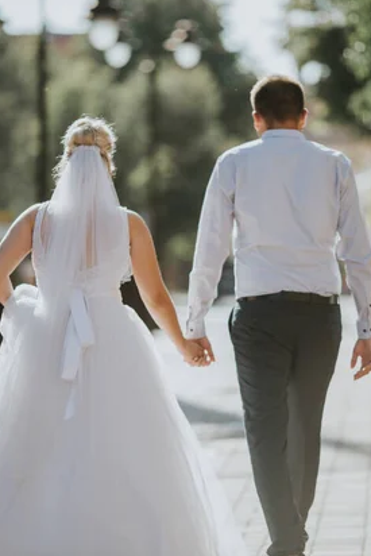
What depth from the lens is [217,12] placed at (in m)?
75.5

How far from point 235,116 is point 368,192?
21.7 meters

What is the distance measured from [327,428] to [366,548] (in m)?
6.65

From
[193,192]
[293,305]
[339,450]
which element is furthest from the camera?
[193,192]

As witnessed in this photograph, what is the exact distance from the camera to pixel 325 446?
44.0 feet

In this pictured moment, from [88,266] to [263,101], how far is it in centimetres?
100

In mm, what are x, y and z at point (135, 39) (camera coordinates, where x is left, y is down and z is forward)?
(2137, -10197, 74889)

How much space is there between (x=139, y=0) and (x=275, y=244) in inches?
2745

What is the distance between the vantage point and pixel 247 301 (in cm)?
709

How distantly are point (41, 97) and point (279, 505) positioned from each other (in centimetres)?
1596

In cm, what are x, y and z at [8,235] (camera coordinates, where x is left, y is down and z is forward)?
(73, -18, 725)

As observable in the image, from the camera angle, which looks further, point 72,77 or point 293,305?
point 72,77

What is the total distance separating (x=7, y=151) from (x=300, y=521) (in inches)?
1808

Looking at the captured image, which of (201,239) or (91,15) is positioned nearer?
(201,239)

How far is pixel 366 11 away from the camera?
617 inches

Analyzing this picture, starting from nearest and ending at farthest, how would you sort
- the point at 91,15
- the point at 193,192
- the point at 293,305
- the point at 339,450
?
the point at 293,305 < the point at 339,450 < the point at 91,15 < the point at 193,192

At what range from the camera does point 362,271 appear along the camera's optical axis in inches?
281

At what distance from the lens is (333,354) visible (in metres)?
7.16

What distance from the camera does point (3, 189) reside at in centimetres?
5202

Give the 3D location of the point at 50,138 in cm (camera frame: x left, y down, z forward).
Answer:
(448, -464, 5816)

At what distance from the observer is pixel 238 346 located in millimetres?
7125

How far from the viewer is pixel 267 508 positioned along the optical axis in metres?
7.04

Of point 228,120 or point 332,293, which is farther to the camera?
point 228,120
